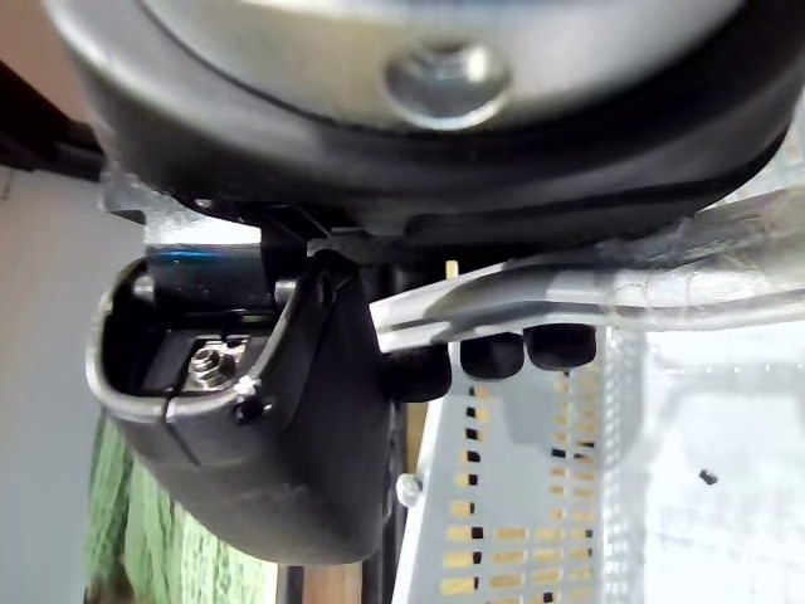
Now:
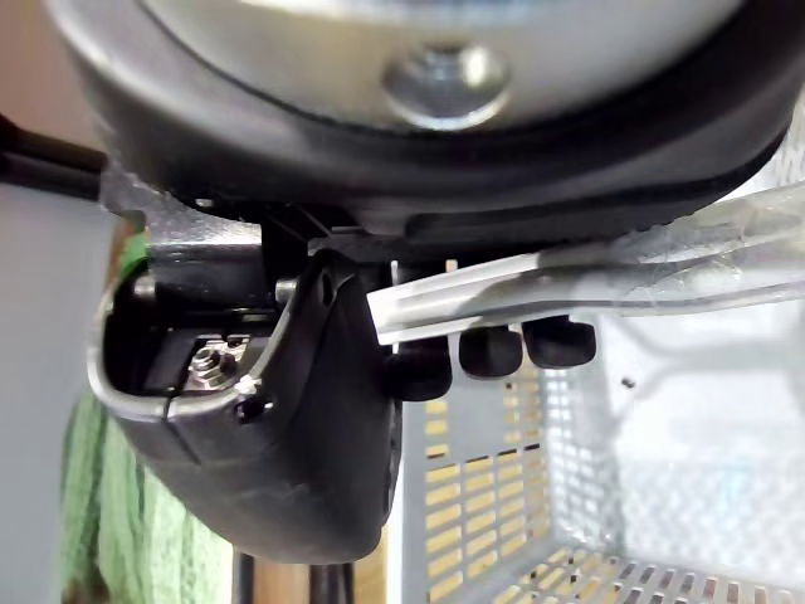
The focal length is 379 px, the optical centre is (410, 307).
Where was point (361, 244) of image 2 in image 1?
on the gripper
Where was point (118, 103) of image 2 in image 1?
on the gripper
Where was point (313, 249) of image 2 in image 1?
on the gripper
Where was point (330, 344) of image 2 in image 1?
on the gripper
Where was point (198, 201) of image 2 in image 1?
on the gripper
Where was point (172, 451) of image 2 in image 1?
on the gripper
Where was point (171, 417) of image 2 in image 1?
on the gripper
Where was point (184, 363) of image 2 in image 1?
on the gripper
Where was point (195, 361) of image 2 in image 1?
on the gripper
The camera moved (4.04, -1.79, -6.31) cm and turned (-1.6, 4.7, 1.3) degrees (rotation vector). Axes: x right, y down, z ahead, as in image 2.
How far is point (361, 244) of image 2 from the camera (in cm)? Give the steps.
Same point in image 1: it moves with the camera, so can't triangulate
Depth ≈ 7.7 cm
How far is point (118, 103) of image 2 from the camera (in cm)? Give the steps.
Same point in image 1: it moves with the camera, so can't triangulate
Depth ≈ 4.6 cm
